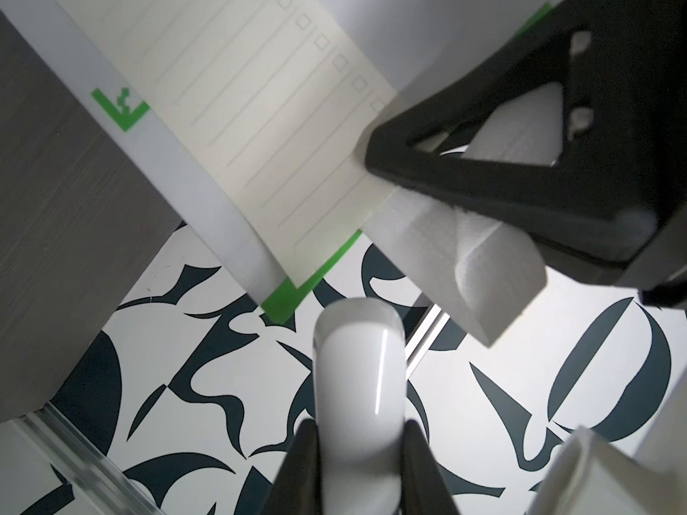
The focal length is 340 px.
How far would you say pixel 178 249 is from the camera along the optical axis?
1.874 ft

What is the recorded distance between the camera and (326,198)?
4.84 inches

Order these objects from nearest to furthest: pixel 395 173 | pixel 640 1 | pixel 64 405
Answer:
pixel 640 1, pixel 395 173, pixel 64 405

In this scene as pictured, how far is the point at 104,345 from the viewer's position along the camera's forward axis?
0.58 m

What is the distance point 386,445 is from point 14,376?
1.923 ft

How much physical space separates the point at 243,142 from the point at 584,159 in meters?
0.11

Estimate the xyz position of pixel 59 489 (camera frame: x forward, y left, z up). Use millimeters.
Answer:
(531, 408, -312)

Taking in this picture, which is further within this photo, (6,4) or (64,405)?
(64,405)

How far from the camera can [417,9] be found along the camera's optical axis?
0.392ft

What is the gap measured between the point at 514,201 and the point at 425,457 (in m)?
0.06

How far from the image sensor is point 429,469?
0.241 feet

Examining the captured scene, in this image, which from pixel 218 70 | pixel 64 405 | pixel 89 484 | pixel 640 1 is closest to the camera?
pixel 640 1

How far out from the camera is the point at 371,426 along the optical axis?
0.08m

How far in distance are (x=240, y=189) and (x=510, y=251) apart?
0.315 ft

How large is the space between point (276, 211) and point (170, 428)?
58.3cm

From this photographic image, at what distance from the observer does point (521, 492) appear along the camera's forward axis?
0.49 metres

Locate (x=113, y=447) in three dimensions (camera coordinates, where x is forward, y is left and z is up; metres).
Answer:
(0.584, 0.368, -0.285)

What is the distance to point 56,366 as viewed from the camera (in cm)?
53.0

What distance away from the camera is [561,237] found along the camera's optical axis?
80 mm

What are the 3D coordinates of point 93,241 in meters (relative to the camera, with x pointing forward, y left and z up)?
(0.430, 0.299, 0.019)

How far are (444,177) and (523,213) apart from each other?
2.4 centimetres

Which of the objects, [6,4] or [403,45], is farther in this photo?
[6,4]

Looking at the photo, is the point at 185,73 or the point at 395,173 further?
the point at 185,73
